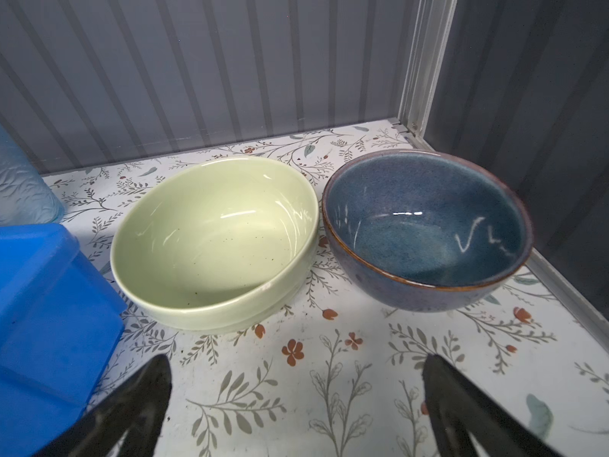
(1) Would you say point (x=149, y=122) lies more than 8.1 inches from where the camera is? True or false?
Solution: true
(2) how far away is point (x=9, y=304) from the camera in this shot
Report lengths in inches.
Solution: 4.8 inches
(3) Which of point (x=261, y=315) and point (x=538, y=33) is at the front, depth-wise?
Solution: point (x=261, y=315)
